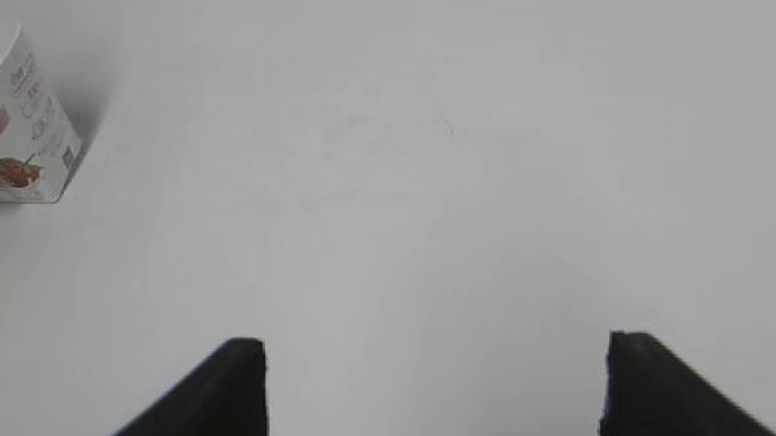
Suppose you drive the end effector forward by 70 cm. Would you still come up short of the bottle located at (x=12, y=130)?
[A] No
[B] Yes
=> [A] No
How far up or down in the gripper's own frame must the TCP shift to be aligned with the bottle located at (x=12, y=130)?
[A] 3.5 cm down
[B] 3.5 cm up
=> [A] 3.5 cm down
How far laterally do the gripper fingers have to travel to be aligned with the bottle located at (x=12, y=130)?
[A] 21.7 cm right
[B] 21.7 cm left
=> [B] 21.7 cm left
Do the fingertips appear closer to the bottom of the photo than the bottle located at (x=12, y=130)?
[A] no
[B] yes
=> [B] yes
